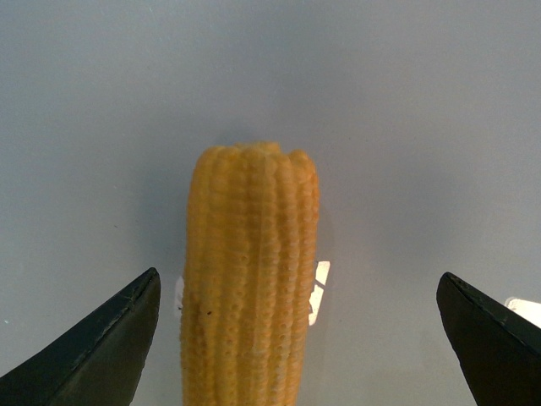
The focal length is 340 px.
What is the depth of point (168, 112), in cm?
15.8
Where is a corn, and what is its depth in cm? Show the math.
Location: (254, 194)
Endpoints: (184, 271), (313, 278)
Span in the image = √((313 - 184)² + (278 - 271)²) = 129 px
Real span ≈ 4.6 cm
Depth = focal length × real span / span in the image = 340 × 4.6 / 129 = 12.1 cm
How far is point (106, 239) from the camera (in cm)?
16.3
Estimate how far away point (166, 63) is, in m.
0.157
